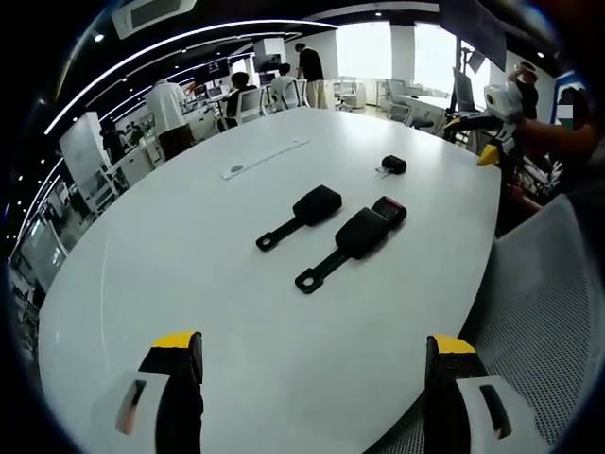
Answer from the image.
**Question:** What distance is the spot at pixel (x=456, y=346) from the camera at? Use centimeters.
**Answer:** The depth is 7.3cm.

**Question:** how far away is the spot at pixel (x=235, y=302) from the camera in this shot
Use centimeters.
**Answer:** About 24.5cm.

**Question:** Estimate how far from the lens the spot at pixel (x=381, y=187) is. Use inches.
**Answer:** 15.1in or so.

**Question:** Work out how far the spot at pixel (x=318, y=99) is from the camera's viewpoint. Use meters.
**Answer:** The spot at pixel (x=318, y=99) sits about 3.239m away.

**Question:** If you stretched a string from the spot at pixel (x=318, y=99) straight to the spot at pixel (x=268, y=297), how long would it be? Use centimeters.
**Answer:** Straight line: 412.5cm.

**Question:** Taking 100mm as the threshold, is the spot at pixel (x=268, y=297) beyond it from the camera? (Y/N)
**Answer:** Y.

